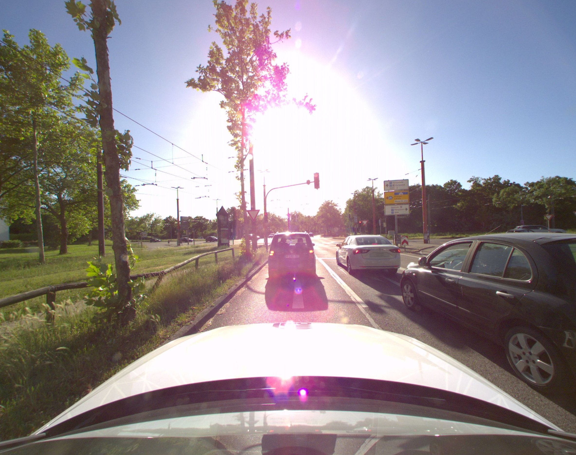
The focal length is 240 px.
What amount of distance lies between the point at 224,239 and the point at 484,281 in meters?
29.4

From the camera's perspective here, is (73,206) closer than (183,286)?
No

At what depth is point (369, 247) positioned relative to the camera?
816 centimetres

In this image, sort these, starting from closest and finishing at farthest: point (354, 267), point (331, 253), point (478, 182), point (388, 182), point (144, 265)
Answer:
point (354, 267) < point (144, 265) < point (331, 253) < point (388, 182) < point (478, 182)

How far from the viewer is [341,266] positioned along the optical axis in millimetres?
10767

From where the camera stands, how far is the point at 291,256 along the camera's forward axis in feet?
26.6

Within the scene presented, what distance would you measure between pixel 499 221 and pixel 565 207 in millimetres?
10825

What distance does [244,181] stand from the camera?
12616mm

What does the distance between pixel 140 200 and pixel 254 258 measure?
26.3 meters

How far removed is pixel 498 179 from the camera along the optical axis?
199 feet

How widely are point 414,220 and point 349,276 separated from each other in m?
65.4

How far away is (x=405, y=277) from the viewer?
5114 millimetres

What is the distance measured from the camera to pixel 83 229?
3120cm

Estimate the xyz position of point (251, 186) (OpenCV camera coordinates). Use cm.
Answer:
(-227, -253, 1479)

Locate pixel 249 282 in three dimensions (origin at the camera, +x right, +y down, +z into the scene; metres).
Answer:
(-1.25, 1.74, 7.55)

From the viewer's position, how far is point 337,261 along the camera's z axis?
39.8ft

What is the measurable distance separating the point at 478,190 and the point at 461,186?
395 centimetres

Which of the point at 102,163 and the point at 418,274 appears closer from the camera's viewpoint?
the point at 102,163

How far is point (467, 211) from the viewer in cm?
6234

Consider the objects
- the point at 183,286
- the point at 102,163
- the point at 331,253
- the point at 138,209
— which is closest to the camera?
the point at 102,163

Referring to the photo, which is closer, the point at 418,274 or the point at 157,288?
the point at 418,274

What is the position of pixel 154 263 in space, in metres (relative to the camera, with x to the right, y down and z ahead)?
(-7.34, 1.96, 12.90)

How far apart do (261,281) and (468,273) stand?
19.3 ft
